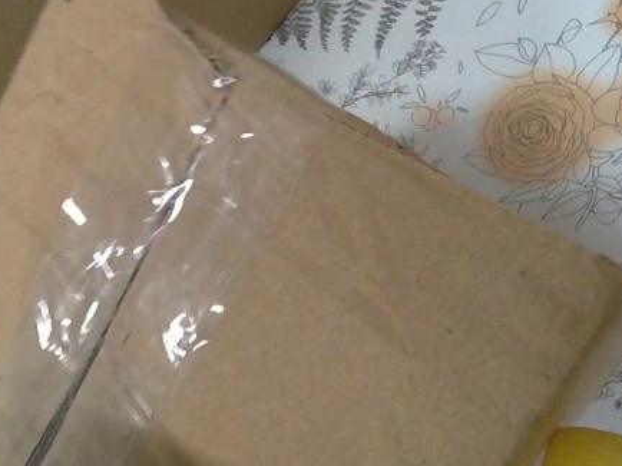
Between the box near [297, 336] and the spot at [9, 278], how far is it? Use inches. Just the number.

2.9

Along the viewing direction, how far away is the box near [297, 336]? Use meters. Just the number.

0.088

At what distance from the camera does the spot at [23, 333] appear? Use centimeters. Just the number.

11.5

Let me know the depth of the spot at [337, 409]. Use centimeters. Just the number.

8.6

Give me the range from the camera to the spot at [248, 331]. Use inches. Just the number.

3.6

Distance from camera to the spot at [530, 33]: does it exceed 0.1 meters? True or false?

True

